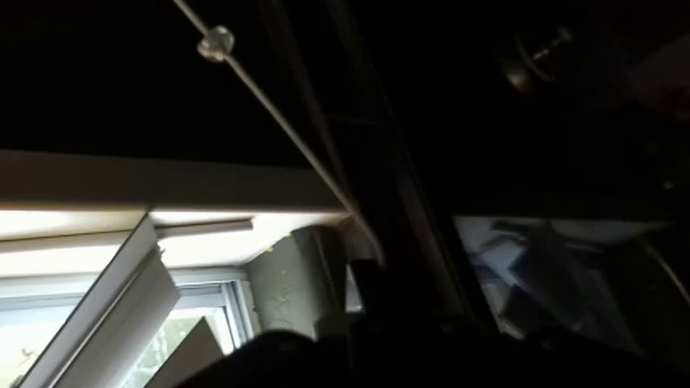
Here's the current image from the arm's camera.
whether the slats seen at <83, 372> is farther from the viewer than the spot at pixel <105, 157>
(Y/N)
N
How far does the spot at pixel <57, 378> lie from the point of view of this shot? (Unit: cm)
36.5 cm
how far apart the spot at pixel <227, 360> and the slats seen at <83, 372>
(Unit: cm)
31.5 cm
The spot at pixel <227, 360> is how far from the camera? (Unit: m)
0.114 m
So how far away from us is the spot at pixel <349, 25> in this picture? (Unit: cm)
69.9 cm
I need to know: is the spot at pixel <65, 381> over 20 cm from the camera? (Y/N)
Y
